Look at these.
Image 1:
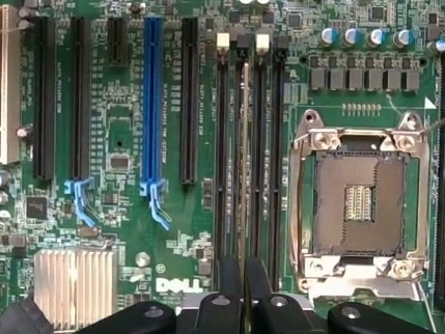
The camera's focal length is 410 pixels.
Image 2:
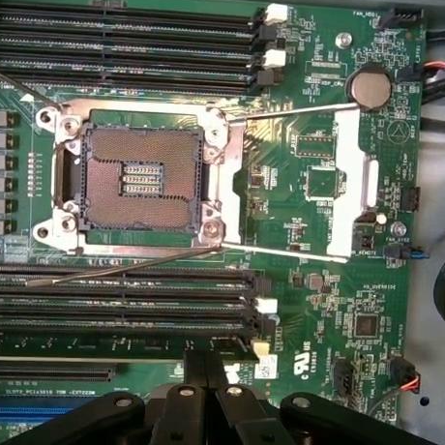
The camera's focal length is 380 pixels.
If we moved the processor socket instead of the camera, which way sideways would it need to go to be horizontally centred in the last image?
Right.

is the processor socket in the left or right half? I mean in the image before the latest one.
Right.

